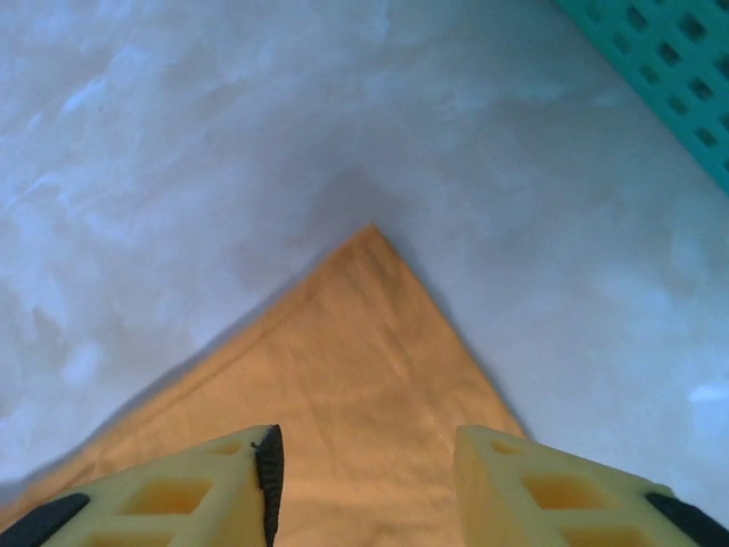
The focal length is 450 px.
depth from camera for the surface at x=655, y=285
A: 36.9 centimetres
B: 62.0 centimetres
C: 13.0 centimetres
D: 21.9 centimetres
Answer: C: 13.0 centimetres
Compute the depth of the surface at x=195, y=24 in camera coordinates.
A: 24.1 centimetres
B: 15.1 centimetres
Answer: B: 15.1 centimetres
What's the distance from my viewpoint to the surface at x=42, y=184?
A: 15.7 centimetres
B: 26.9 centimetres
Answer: A: 15.7 centimetres
